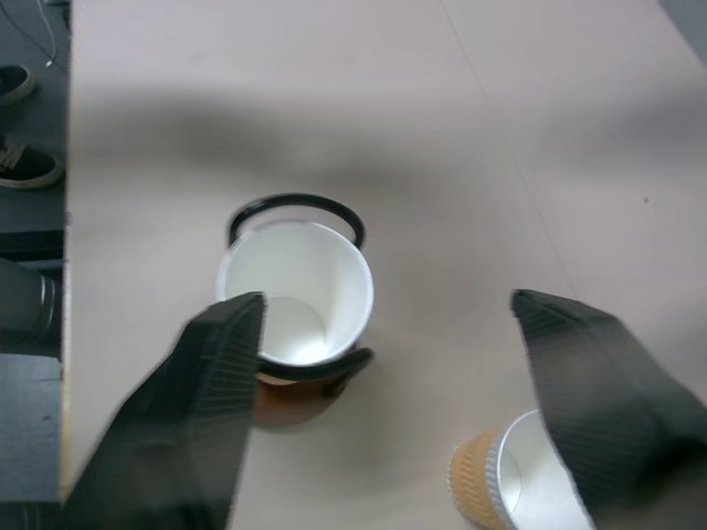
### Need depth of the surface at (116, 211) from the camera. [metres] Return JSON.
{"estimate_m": 0.325}

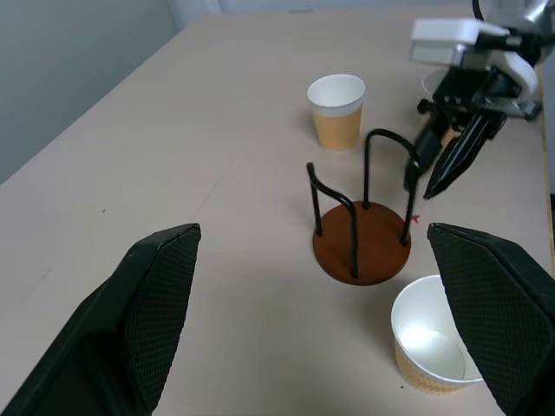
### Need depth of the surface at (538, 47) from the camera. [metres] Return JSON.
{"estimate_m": 0.272}

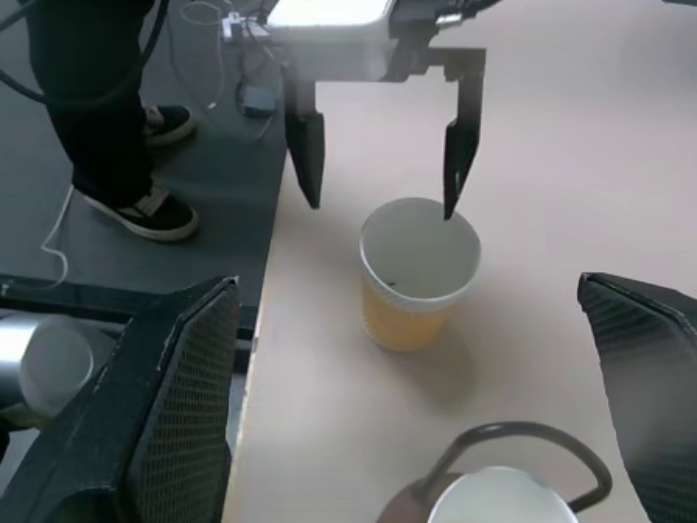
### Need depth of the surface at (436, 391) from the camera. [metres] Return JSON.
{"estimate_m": 0.401}

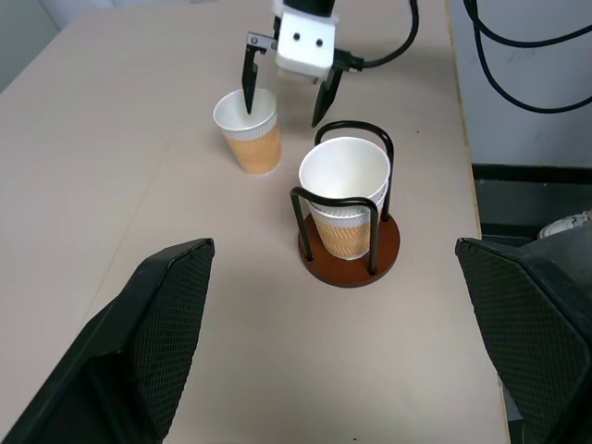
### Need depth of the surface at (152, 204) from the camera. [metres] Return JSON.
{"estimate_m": 0.454}

